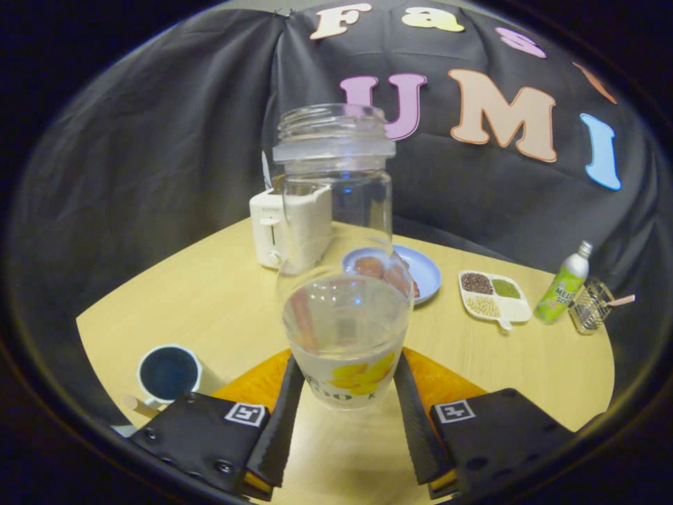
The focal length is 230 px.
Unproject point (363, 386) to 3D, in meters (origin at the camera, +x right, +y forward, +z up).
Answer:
(0.013, 0.099, -0.079)

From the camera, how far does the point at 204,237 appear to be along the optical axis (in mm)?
708

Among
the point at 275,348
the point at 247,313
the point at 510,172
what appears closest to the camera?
the point at 275,348

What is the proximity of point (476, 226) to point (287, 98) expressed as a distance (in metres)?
0.890

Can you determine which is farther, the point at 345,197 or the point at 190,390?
the point at 190,390

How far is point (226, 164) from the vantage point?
2.309 ft

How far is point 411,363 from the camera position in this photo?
4.51 inches

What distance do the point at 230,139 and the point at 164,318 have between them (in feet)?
2.321

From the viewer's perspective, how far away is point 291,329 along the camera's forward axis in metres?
0.089

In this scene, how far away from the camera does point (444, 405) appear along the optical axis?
2.49 inches

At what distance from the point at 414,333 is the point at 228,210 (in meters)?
0.768

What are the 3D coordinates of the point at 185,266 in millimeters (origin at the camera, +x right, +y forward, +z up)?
(-380, 484, -35)

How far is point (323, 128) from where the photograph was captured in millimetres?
63

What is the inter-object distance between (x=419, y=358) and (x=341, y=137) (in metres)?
0.138

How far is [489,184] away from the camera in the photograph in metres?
0.524

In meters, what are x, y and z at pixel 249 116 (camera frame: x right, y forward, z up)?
(-0.349, 0.702, 0.613)

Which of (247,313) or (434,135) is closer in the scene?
(247,313)

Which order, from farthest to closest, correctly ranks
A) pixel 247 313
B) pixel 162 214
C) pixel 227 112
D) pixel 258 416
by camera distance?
pixel 227 112 > pixel 162 214 > pixel 247 313 > pixel 258 416

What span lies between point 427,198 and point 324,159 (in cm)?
68.3

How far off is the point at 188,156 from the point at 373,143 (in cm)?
75.9

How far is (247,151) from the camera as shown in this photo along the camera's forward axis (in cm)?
76.5

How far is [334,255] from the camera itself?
8.0cm

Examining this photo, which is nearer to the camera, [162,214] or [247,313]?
[247,313]
